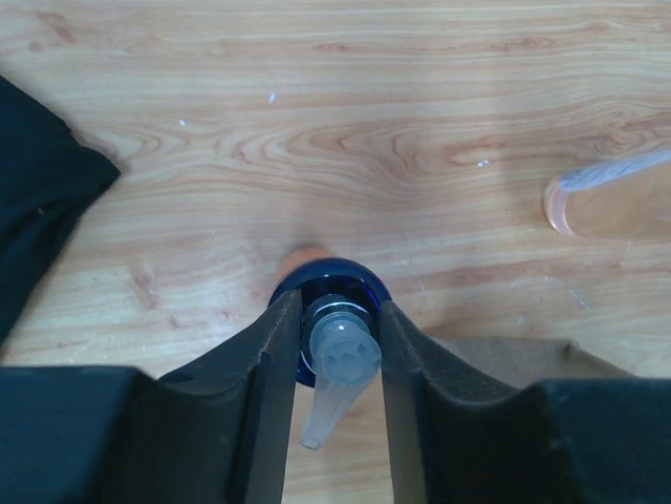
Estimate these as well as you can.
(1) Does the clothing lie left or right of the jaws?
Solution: left
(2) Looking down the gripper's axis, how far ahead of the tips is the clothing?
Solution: ~10.8 centimetres
